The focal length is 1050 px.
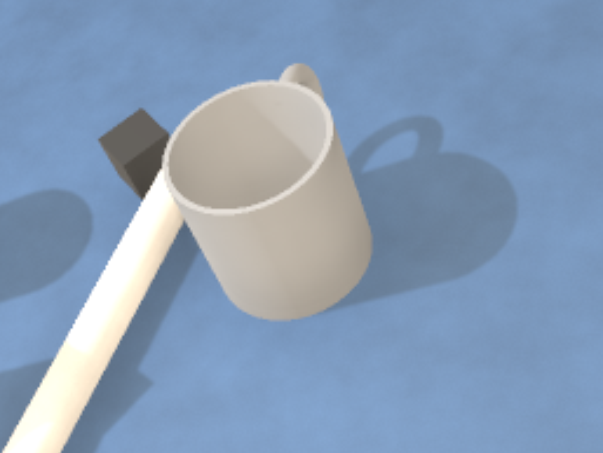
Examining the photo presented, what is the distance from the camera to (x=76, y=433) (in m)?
0.51

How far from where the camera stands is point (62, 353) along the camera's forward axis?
512 millimetres

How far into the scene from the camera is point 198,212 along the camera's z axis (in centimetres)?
46.6

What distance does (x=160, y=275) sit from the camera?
561 mm

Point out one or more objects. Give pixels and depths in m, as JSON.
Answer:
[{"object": "mug", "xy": [254, 163], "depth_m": 0.544}]

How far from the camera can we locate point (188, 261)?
0.56m
